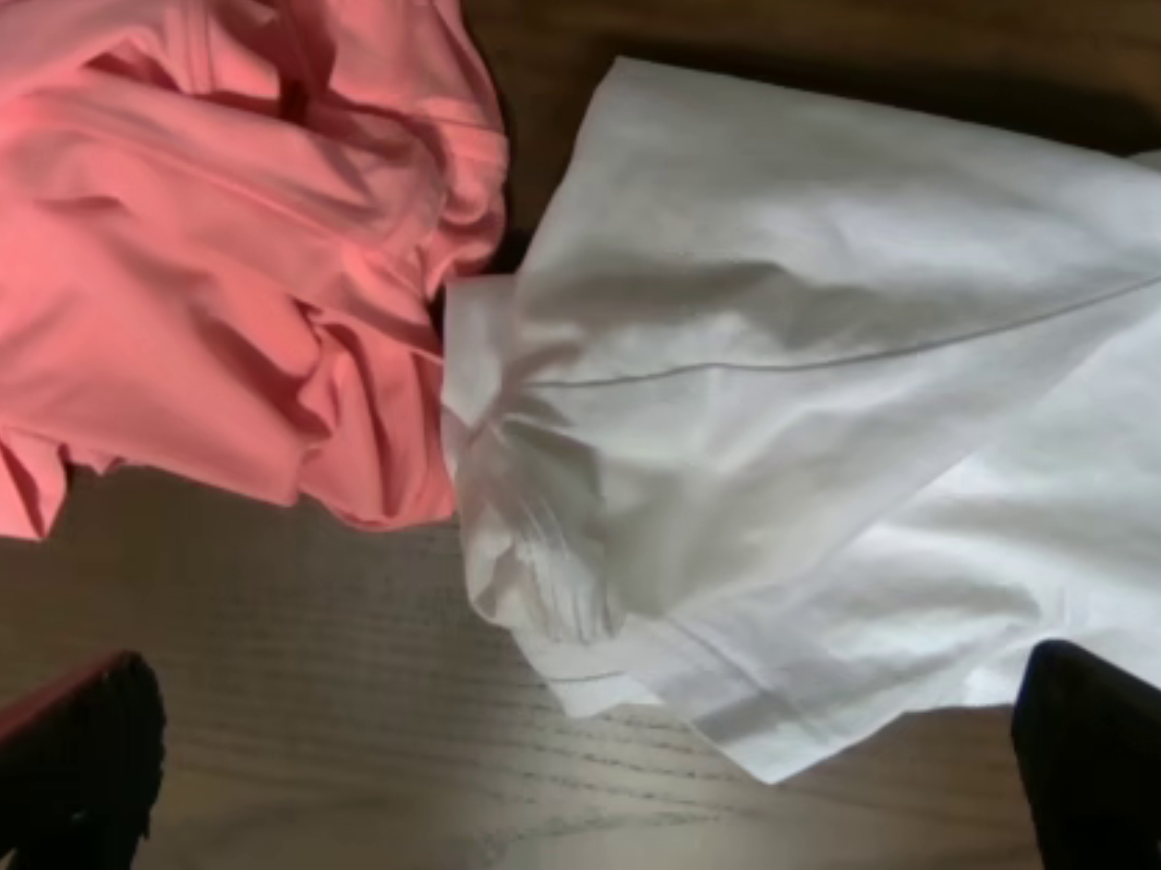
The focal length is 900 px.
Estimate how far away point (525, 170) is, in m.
0.250
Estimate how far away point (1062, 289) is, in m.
0.223
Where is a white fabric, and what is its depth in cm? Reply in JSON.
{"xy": [929, 389], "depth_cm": 22.3}
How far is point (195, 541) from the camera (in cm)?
27.6
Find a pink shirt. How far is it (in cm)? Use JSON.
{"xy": [92, 247], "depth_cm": 21.2}
